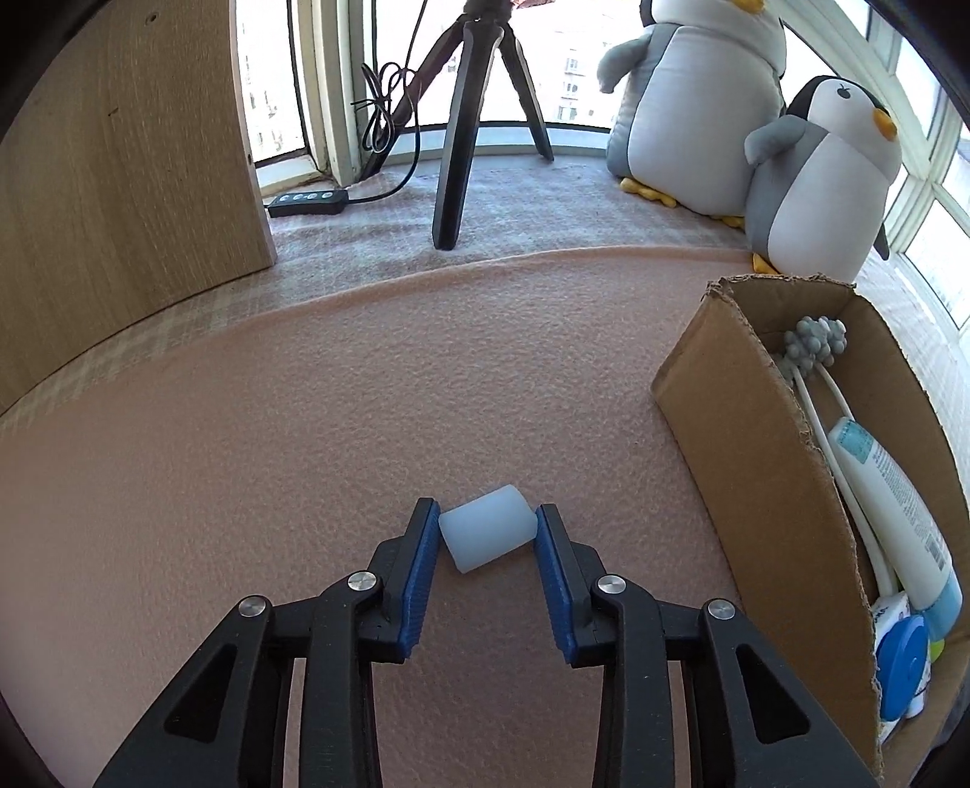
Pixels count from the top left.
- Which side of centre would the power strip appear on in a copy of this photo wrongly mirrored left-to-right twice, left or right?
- Left.
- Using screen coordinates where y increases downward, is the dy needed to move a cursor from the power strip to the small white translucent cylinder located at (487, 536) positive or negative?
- Positive.
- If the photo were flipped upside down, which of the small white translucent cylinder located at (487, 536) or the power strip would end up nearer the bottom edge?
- The power strip.
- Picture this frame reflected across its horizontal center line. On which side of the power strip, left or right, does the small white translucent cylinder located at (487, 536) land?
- Right.
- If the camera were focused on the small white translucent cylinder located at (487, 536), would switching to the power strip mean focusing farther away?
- Yes.
